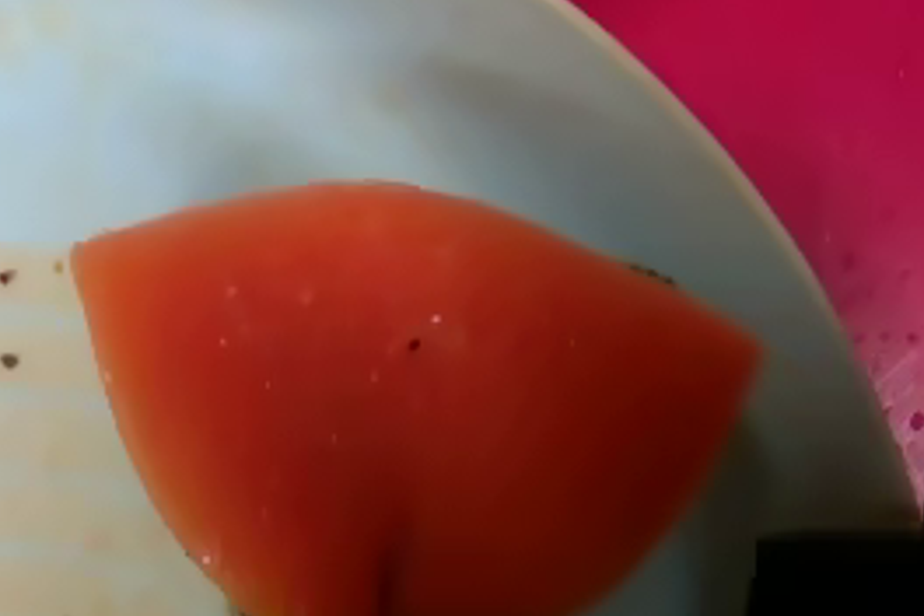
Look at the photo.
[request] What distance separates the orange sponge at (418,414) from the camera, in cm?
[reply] 9.3 cm
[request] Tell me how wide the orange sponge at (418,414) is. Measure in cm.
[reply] 4.3 cm
